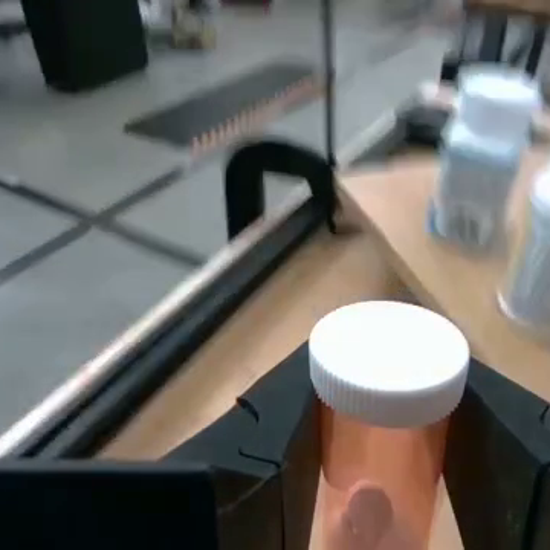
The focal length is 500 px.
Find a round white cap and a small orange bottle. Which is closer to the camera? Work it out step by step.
Round white cap: pixel (500, 101), depth ≈ 23.1 cm
Small orange bottle: pixel (388, 350), depth ≈ 8.5 cm
Comparison: 8.5 < 23.1
Answer: small orange bottle
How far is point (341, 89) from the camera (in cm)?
296.1
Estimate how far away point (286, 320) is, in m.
0.29
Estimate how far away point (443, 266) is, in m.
0.26
